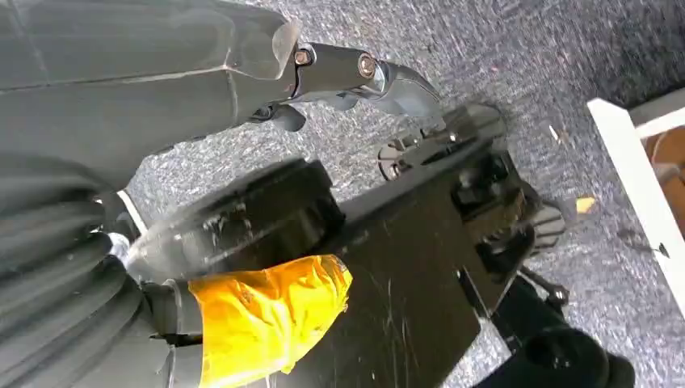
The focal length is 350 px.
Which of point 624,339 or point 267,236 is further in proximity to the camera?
point 624,339

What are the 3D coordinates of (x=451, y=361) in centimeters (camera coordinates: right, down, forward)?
(5.8, 9.2, 19.0)

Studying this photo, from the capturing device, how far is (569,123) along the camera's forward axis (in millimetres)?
570

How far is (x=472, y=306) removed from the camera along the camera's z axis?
8.07 inches

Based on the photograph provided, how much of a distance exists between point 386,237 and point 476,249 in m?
0.073

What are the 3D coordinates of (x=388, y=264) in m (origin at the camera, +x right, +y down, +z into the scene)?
(0.021, 0.035, 0.176)

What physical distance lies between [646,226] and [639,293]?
15.6 cm

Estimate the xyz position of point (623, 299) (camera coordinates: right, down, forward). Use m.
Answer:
(0.514, 0.194, 0.637)

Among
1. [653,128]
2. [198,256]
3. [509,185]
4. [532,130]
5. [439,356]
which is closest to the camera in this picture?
[198,256]

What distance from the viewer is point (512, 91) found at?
58.8 cm

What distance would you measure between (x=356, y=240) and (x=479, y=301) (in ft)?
0.310

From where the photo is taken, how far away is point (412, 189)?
19.8 centimetres

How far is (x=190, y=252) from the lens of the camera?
0.470 ft

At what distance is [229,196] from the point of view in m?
0.150

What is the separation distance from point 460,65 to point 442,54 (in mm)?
38

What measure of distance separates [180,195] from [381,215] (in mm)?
1065

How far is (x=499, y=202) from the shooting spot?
0.742ft

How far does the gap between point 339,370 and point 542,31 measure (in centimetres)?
60.1

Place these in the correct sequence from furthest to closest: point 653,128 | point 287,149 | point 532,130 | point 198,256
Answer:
point 287,149 → point 532,130 → point 653,128 → point 198,256

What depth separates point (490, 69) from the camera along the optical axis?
0.591m

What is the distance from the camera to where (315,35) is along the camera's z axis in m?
0.703

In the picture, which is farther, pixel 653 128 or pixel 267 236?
pixel 653 128

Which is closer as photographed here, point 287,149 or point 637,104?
point 637,104
